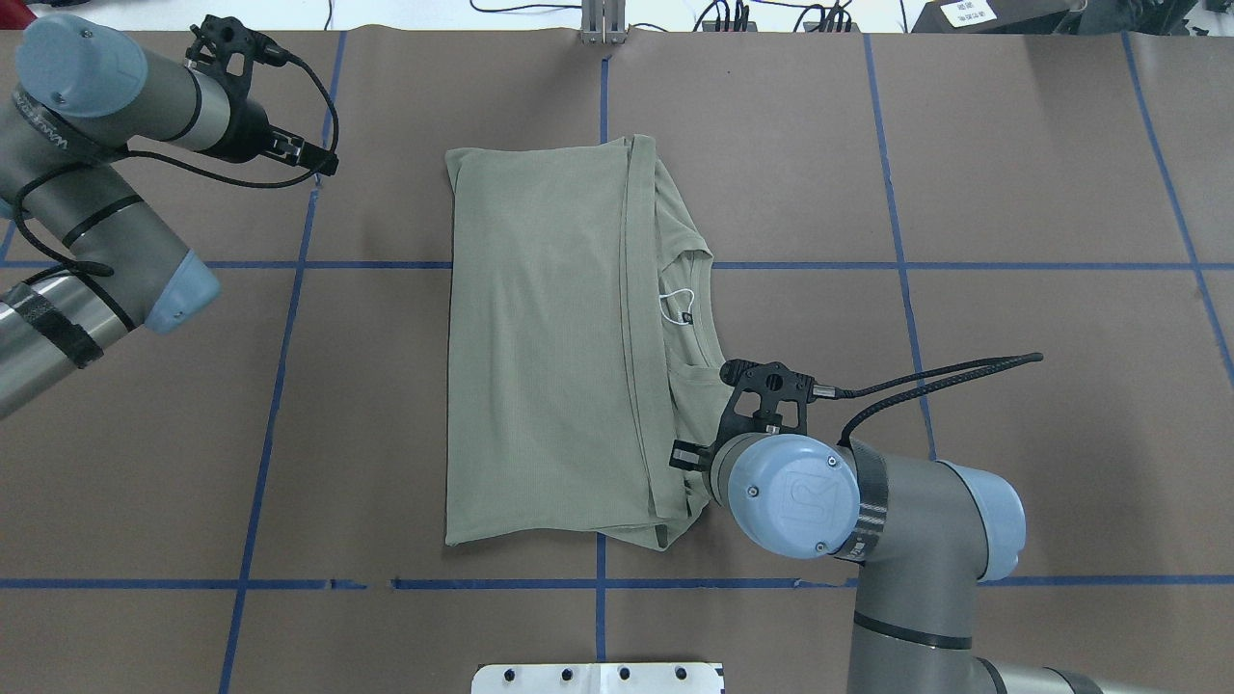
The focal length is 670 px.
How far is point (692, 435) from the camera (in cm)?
81.1
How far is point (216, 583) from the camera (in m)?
0.754
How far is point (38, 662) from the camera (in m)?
0.714
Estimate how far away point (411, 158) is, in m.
0.954
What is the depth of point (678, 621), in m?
0.743
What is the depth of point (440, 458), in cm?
80.2
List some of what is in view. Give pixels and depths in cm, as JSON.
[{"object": "aluminium clamp post", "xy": [603, 20], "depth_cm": 99.0}]
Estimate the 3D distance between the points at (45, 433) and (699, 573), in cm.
79.3
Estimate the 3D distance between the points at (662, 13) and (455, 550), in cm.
96.6
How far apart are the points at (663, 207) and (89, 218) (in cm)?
62.8
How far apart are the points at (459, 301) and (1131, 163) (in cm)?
97.1
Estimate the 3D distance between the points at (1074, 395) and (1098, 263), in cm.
19.7
